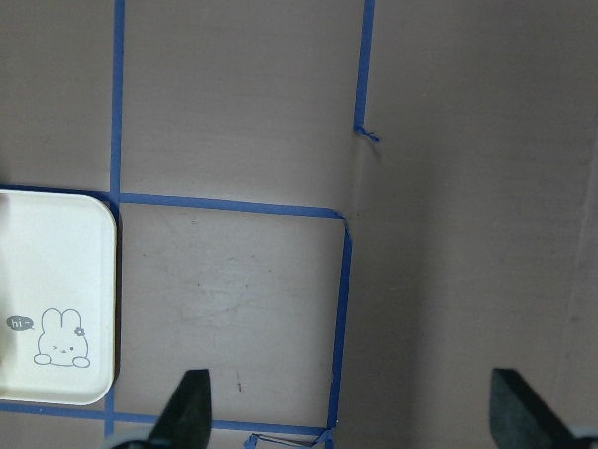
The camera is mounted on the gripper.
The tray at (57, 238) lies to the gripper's left.
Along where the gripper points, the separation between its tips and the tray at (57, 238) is 12.1 in.
